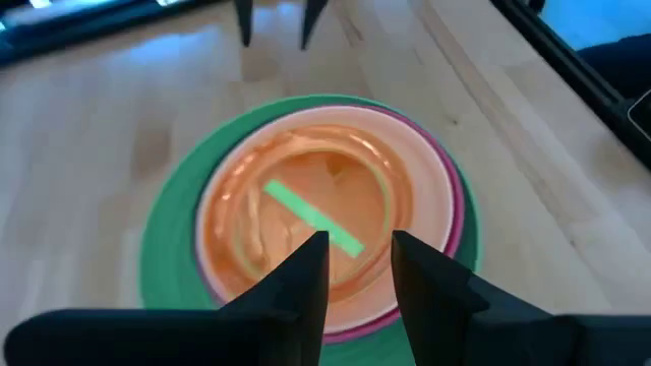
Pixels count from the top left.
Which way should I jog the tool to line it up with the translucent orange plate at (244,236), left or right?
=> Should be left.
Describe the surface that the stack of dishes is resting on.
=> The stack is resting on a light-coloured wood-look tabletop.
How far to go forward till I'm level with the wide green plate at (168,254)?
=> Close to 12.4cm.
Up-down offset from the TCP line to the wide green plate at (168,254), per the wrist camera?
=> Roughly 8.2cm down.
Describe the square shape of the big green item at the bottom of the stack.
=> The green item isn't square; it is round, like a plate.
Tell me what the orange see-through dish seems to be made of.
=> It seems to be made of translucent plastic.
